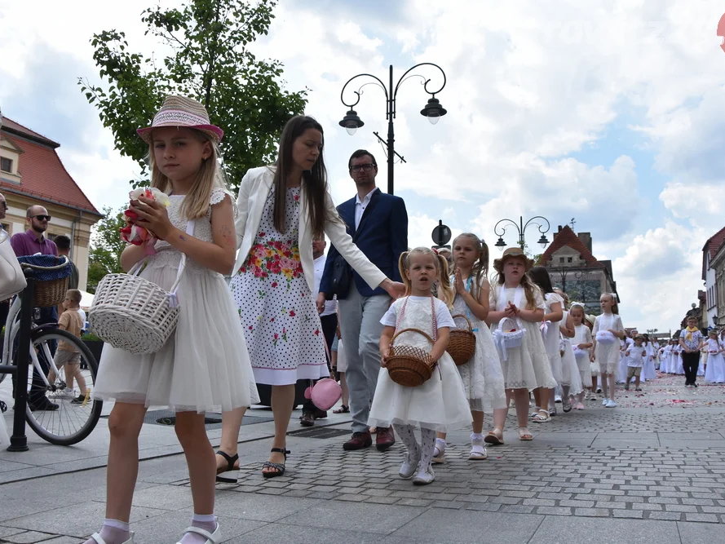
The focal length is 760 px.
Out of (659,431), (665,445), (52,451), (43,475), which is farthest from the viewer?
(659,431)

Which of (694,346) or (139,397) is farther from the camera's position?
(694,346)

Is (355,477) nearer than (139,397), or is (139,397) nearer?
(139,397)

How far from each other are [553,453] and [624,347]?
1764 cm

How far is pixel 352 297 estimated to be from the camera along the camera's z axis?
255 inches

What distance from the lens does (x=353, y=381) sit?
6.49m

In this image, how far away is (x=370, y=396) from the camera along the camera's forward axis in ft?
21.2

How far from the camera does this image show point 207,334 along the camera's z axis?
295 centimetres

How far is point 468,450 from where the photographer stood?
20.2 ft

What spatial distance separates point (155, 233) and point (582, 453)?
422cm

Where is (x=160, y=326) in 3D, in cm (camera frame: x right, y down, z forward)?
(-73, 20, 274)

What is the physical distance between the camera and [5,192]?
1534 inches

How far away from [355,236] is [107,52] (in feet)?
29.7

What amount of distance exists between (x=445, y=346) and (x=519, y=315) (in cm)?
272

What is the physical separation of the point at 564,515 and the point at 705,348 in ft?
94.3

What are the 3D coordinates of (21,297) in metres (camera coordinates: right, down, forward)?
(-2.53, 0.19, 5.68)

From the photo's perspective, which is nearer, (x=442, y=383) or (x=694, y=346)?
(x=442, y=383)

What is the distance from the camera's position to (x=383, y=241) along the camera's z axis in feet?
21.4

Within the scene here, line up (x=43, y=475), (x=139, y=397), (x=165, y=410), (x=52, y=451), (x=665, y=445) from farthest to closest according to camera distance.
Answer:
(x=165, y=410)
(x=665, y=445)
(x=52, y=451)
(x=43, y=475)
(x=139, y=397)

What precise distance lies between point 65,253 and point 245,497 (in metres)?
5.72

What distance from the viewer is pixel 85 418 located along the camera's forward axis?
5.53m

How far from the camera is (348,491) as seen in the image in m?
4.27

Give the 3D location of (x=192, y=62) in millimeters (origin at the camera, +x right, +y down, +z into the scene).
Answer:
(-3005, -3697, 13427)
